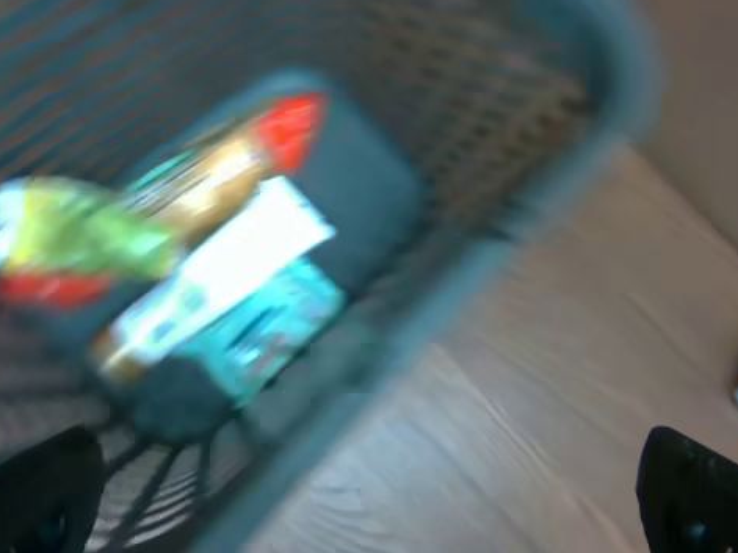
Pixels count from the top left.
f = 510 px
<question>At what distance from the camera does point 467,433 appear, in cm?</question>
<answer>Approx. 51.2 centimetres</answer>
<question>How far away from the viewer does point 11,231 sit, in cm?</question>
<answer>Approx. 35.0 centimetres</answer>
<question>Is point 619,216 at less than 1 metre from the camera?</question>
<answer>Yes</answer>
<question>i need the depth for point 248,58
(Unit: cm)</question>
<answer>Approx. 46.6 centimetres</answer>
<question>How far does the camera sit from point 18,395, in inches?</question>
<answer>Approx. 12.0 inches</answer>
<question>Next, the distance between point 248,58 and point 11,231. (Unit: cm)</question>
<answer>Approx. 24.8 centimetres</answer>
